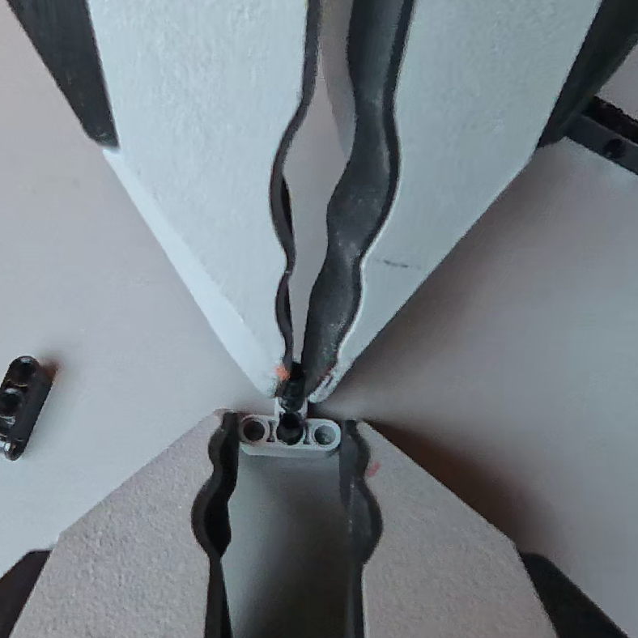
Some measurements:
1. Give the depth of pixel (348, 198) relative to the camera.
11.3 centimetres
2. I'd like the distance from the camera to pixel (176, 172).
9.5 centimetres
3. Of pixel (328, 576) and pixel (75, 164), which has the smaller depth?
pixel (328, 576)
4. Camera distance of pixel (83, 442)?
14.7 centimetres
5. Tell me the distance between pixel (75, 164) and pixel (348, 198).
9.9 centimetres
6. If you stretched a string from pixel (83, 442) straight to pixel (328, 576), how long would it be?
6.5 centimetres
